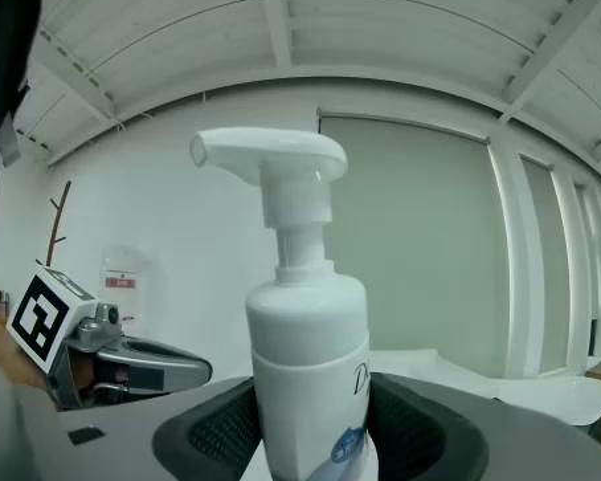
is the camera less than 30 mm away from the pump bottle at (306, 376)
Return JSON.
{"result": false}

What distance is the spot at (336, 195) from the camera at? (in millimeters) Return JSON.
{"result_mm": 1326}

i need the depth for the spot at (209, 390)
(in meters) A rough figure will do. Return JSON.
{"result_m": 0.07}

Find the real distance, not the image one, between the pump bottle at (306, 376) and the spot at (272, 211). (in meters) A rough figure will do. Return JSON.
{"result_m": 0.06}

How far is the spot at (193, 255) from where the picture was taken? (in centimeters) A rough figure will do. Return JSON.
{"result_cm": 117}

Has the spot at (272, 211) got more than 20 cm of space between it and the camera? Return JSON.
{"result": false}

